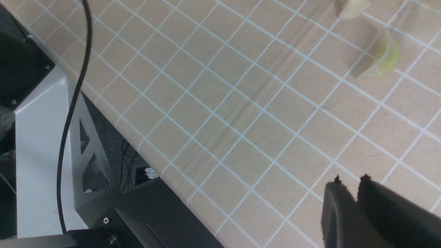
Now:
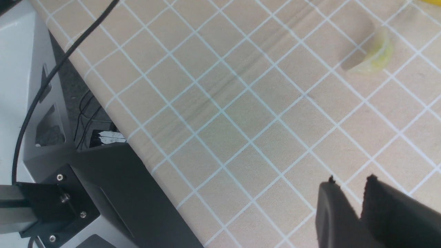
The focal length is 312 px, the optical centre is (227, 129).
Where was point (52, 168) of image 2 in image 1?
[99, 212]
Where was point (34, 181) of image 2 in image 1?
[86, 226]
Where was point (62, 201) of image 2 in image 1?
[110, 242]
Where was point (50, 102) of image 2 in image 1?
[91, 151]
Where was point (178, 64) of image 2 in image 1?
[196, 99]
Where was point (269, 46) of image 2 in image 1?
[277, 67]
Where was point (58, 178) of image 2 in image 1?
[105, 221]
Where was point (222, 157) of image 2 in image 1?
[249, 181]
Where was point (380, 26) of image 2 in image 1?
[382, 28]
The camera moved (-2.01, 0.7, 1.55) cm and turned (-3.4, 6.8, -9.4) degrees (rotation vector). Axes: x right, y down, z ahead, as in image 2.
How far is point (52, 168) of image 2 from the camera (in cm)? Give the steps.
Same point in image 1: (99, 212)
Lens distortion: small
With the camera's turn undone = (99, 212) rotated by (3.4, -6.8, 9.4) degrees = (44, 171)
Disparity in x = 44 − 52 = -8 px, too small to triangulate
Depth by eye ≈ 52.4 cm
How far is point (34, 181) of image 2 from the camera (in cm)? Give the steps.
Same point in image 1: (86, 226)
Lens distortion: small
With the camera's turn undone = (86, 226) rotated by (3.4, -6.8, 9.4) degrees = (28, 183)
Disparity in x = 28 − 34 = -6 px, too small to triangulate
Depth by eye ≈ 48.5 cm
